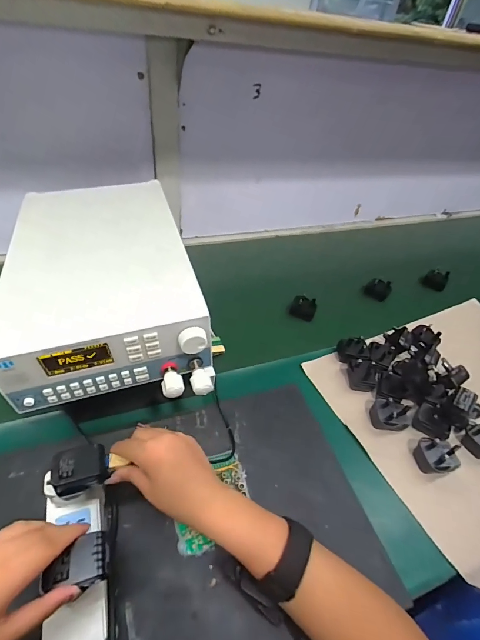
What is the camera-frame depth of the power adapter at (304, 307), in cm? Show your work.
Opposite edges: (290, 303), (315, 312)
Actual size parallel to the image plane ≈ 5.4 cm
Apparent size = √((315 − 290)² + (312 − 303)²) = 27 px
Focal length ≈ 330 px
Depth = focal length × actual size / apparent size = 330 × 5.4 / 27 = 66.0 cm
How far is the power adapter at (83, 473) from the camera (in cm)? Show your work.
Opposite edges: (49, 480), (108, 461)
Actual size parallel to the image plane ≈ 6.4 cm
Apparent size = √((108 − 49)² + (480 − 461)²) = 62 px
Depth = focal length × actual size / apparent size = 330 × 6.4 / 62 = 34.1 cm
